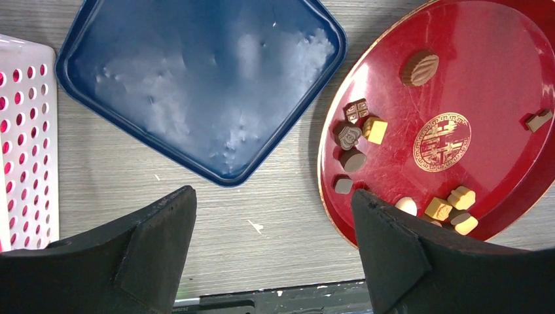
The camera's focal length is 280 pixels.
Q1. To push the red plate at (490, 37) off the farther of the photo's left and right edges, which side of it do I poke, left or right?
A1. Right

Q2. For someone facing the camera, would it be right to tell them the illegible gold emblem at (442, 142) is on their right compared to the blue lid at (203, 73)?
A2. No

Q3. If the robot clears objects from left to right in the image, which does it pick first, the illegible gold emblem at (442, 142) or the blue lid at (203, 73)?
A3. The blue lid

Q4. If this image were split down the middle into two tiles, which tile would lack the part of the red plate at (490, 37), right or left?
A4. Left

